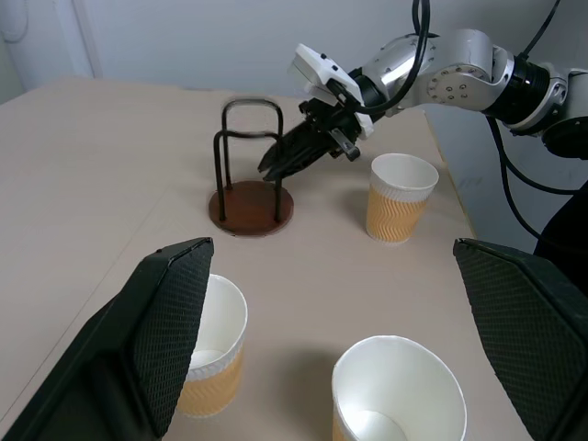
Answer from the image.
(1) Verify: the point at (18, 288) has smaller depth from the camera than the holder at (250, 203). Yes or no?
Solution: yes
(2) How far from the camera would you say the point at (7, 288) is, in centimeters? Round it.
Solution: 35 cm
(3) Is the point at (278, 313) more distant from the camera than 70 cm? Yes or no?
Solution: no
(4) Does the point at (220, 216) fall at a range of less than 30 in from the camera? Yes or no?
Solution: yes
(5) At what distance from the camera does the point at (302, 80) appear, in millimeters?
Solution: 313 mm
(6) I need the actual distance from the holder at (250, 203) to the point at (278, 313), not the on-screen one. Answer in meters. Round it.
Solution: 0.16 m
